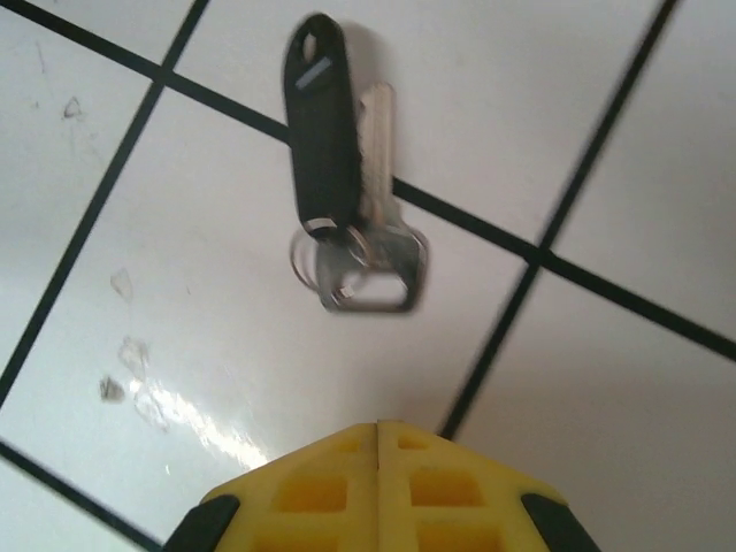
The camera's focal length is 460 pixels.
- So how far away from us is the keys at pixel column 346, row 217 in this picture?
- 9.6 cm
- Check which of the point at column 452, row 485 and the point at column 82, row 321 is farther from the camera.
- the point at column 82, row 321
- i need the depth for the point at column 636, row 353
- 9.5 cm
- What depth does the camera see the point at column 266, row 167 at?
- 10.7 cm
